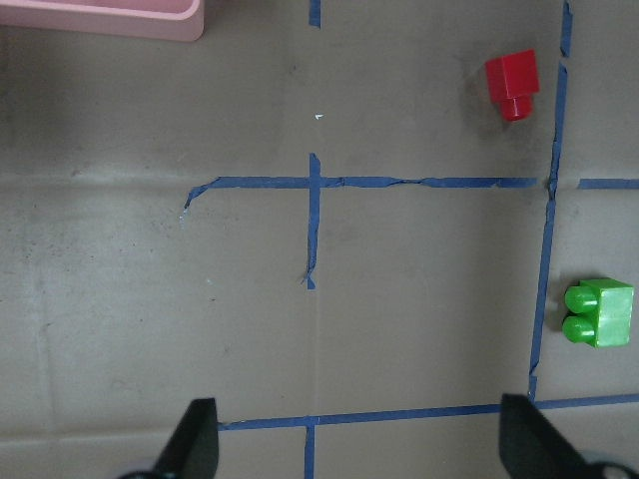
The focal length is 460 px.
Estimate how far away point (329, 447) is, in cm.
47.9
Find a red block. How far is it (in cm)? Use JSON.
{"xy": [513, 79], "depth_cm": 40.0}
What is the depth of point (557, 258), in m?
0.474
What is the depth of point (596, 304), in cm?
45.4
